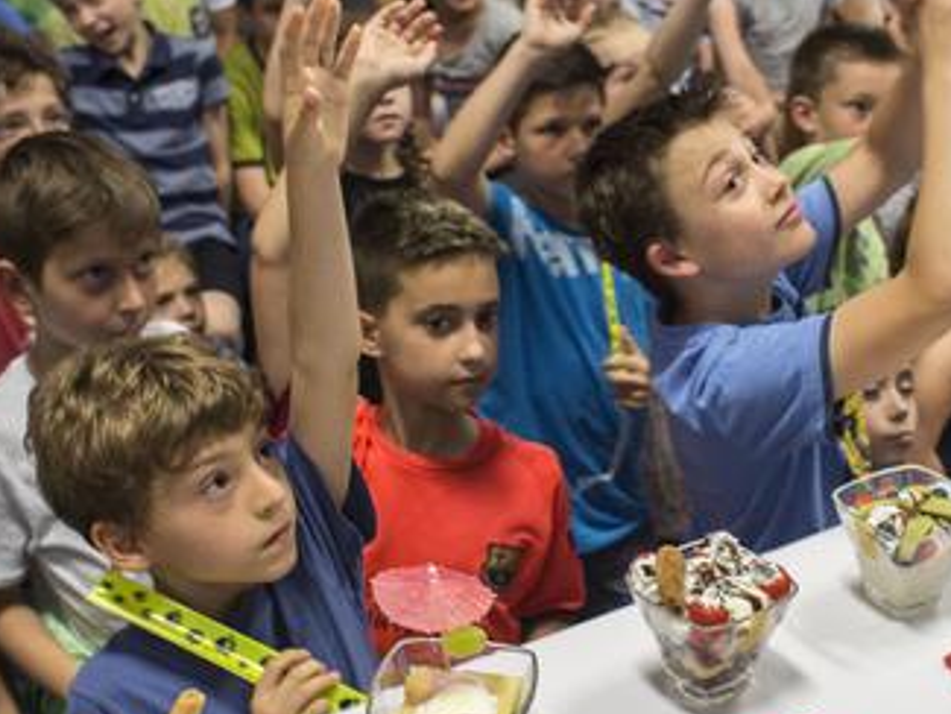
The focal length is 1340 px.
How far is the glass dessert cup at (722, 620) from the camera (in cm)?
127.0
